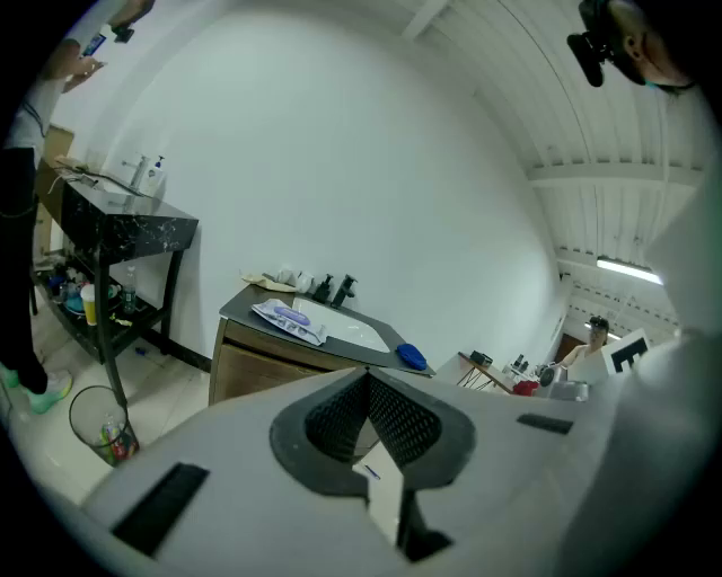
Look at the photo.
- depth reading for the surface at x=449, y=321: 51 inches.
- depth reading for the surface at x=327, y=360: 18 inches.
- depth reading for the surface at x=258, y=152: 24 inches.
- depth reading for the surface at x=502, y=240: 52 inches.
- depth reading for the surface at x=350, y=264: 36 inches.
